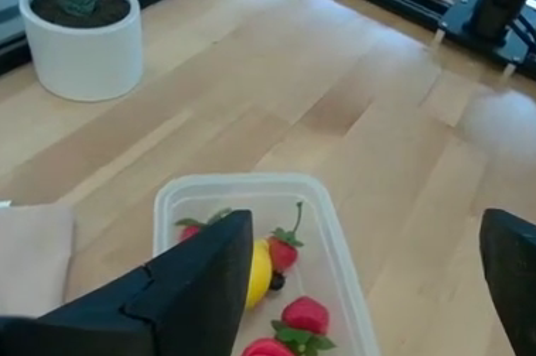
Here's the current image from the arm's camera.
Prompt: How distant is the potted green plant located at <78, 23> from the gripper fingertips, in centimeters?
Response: I estimate 38.1 centimetres.

